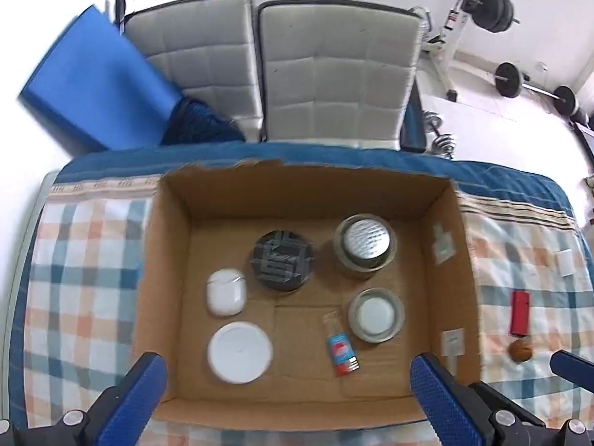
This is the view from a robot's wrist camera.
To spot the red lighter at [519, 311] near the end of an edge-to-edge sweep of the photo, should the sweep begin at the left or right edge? left
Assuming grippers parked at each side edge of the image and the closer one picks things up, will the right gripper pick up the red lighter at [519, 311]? yes
